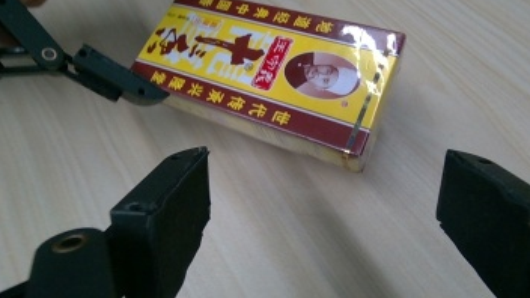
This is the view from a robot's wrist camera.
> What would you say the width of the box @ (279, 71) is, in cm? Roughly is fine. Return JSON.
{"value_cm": 6}
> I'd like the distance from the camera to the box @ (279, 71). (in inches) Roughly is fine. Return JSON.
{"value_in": 6}
